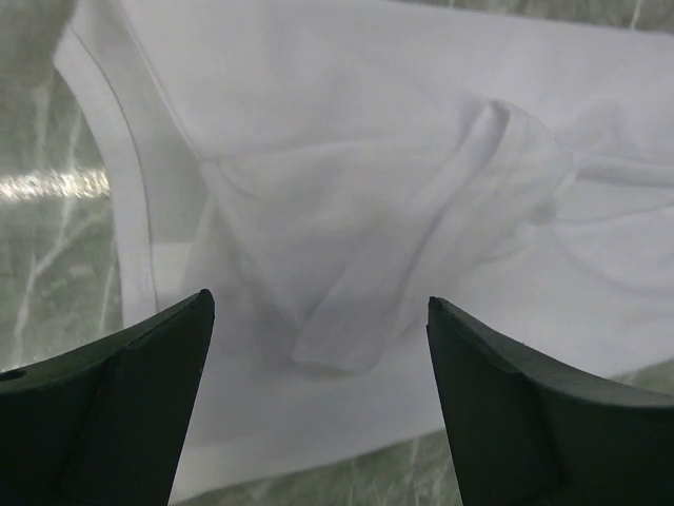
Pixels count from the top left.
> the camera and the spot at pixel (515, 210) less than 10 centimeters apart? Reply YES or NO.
NO
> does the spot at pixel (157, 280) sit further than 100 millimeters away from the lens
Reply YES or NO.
YES
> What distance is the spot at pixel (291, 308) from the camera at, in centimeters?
I'd say 20.5 centimeters.
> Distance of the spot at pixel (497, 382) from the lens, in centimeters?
Looks like 8.4 centimeters.
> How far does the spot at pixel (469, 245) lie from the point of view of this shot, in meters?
Around 0.235 meters.
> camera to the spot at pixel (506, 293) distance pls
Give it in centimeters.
Somewhere near 24.5 centimeters.
